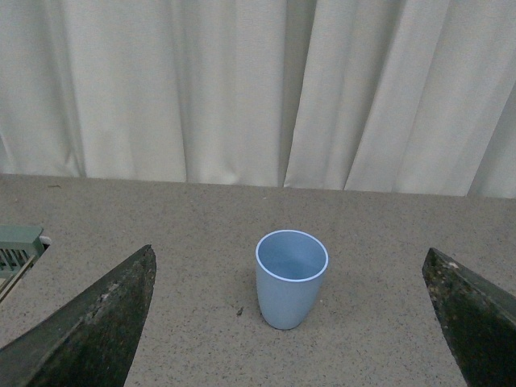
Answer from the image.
The blue cup, relative to the gripper: left side or right side? Answer: I'm going with right.
At what distance from the camera does the blue cup appear? Answer: About 39.9 centimeters from the camera.
